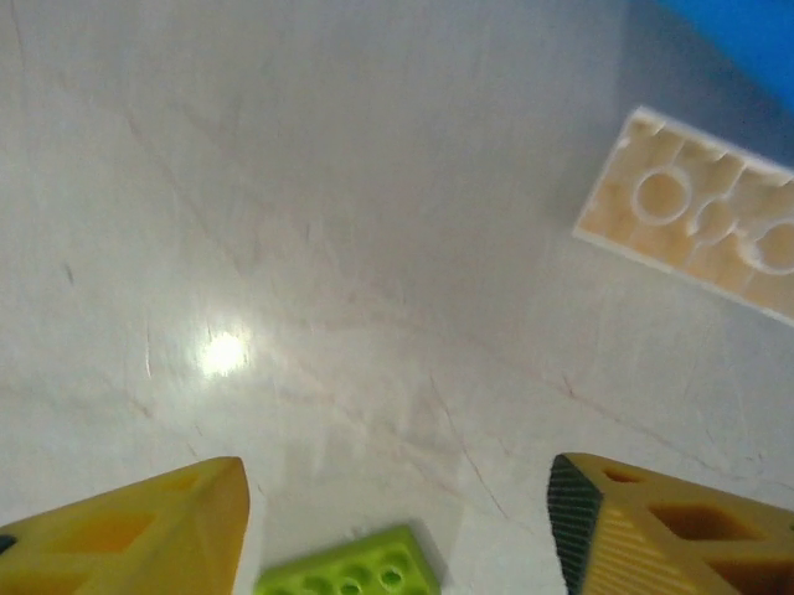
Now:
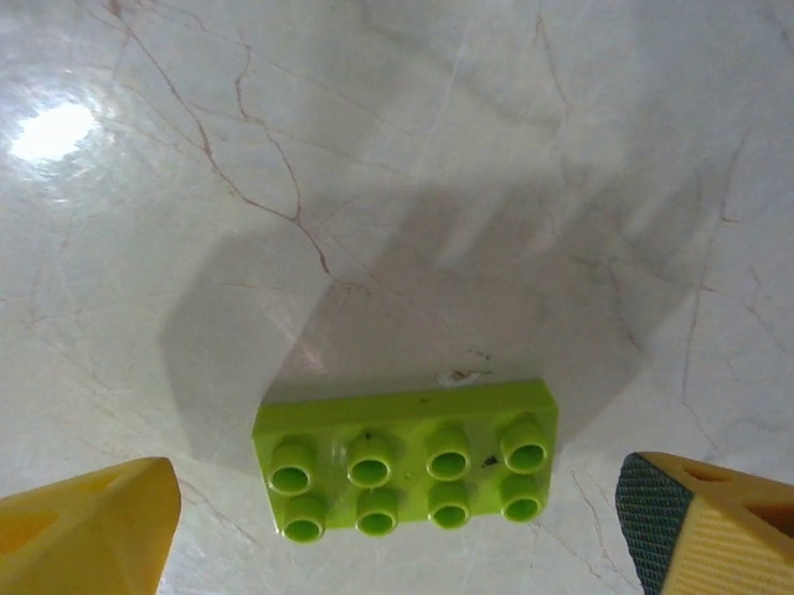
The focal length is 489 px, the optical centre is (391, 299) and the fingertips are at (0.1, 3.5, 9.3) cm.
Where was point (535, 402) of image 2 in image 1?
[407, 536]
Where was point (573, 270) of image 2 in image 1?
[384, 459]
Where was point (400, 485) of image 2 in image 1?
out of view
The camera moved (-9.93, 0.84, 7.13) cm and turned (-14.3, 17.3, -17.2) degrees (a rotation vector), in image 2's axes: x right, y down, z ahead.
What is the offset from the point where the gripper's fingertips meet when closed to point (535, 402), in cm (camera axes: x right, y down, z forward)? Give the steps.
In image 1: (407, 536)
Lens distortion: small
Without the rotation = (407, 536) rotated by (14.3, -17.3, 17.2) degrees = (210, 381)
Shift in x = 210 - 535 = -325 px
Pixels from centre = 210 - 391 = -181 px
Depth = (focal length · move right - pixels from centre · move ahead) / shift = (489 · (-9.93) - (-181) · 7.13) / (-325) = (-4855.77 - (-1290.53)) / (-325) = -3565.24 / (-325) = 11.0 cm
Right of the camera = (x - centre x) · depth / focal length = (535 - 391) · 11.0 / 489 = 3.2 cm
Down from the camera = (y - centre y) · depth / focal length = (402 - 299) · 11.0 / 489 = 2.3 cm
From the fingertips = (right, down, depth) - fingertips = (3.2, 2.3, 11.0) - (0.1, 3.5, 9.3) = (3.1, -1.2, 1.7) cm
Between the fingers? no
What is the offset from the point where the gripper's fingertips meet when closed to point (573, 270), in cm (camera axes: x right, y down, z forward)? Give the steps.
In image 1: (384, 459)
Lens distortion: small
Without the rotation = (384, 459) rotated by (14.3, -17.3, 17.2) degrees = (206, 307)
Shift in x = 206 - 573 = -367 px
Pixels from centre = 206 - 391 = -185 px
Depth = (focal length · move right - pixels from centre · move ahead) / shift = (489 · (-9.93) - (-185) · 7.13) / (-367) = (-4855.77 - (-1319.05)) / (-367) = -3536.72 / (-367) = 9.6 cm
Right of the camera = (x - centre x) · depth / focal length = (573 - 391) · 9.6 / 489 = 3.6 cm
Down from the camera = (y - centre y) · depth / focal length = (270 - 299) · 9.6 / 489 = -0.6 cm
From the fingertips = (right, down, depth) - fingertips = (3.6, -0.6, 9.6) - (0.1, 3.5, 9.3) = (3.5, -4.1, 0.3) cm
Between the fingers? no
